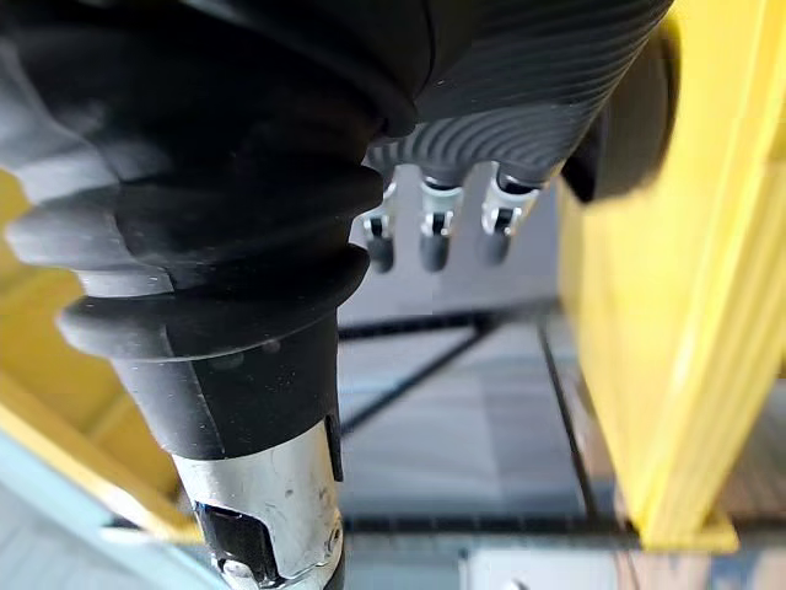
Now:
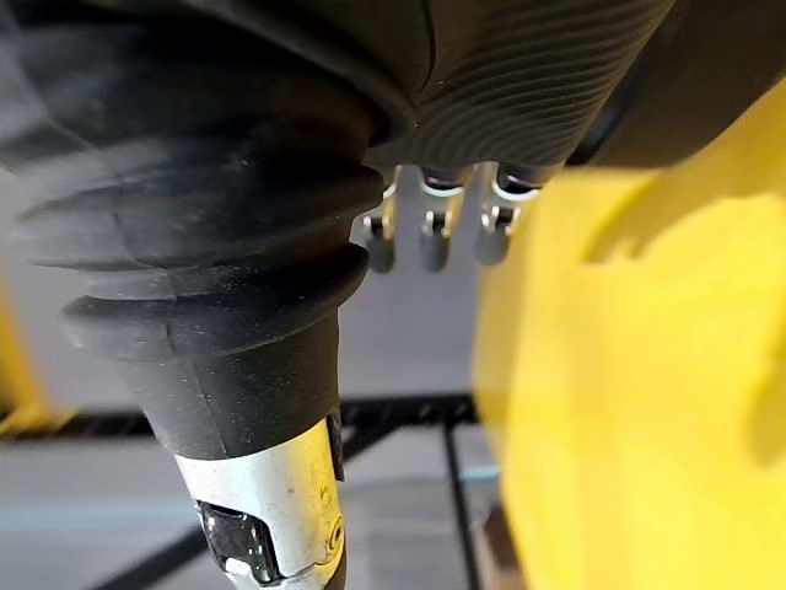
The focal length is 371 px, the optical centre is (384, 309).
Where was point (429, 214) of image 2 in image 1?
on the gripper
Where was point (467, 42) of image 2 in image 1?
on the gripper
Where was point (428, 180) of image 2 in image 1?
on the gripper
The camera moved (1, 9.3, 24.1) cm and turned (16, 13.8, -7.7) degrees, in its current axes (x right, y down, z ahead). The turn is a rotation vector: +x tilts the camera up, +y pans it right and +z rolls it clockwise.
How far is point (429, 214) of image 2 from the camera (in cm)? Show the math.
In image 1: it moves with the camera, so can't triangulate
Depth by eye ~ 15.9 cm
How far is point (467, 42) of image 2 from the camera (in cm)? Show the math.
In image 1: it moves with the camera, so can't triangulate
Depth by eye ~ 6.5 cm
